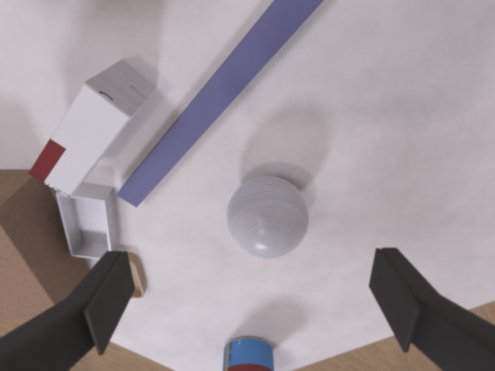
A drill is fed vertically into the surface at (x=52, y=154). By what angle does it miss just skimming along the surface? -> 90°
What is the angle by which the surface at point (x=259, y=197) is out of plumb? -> 23°
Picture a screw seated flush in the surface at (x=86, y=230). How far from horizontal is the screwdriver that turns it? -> 90°
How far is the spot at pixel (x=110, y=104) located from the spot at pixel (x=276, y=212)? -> 12.6 cm
